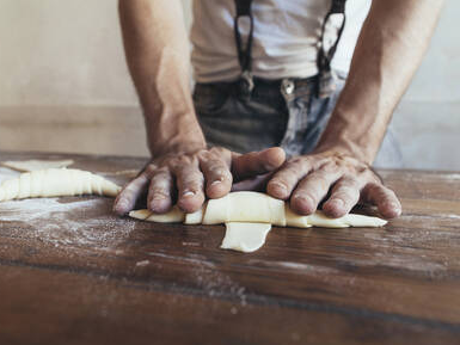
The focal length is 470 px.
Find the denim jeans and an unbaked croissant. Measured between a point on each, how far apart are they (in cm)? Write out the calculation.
Denim jeans: pixel (273, 116), depth ~ 81.9 cm
Unbaked croissant: pixel (47, 186), depth ~ 56.0 cm
Difference in the image plane ~ 32.0 cm
Depth difference = 81.9 - 56.0 = 25.9 cm
Distance = sqrt(difference in the image plane**2 + depth difference**2) = sqrt(32.0**2 + 25.9**2) = 41.2 cm
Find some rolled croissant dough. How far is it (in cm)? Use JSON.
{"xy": [253, 217], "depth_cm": 46.7}
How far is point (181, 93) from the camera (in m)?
0.717
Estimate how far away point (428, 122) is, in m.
1.145
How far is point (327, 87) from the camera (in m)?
0.787
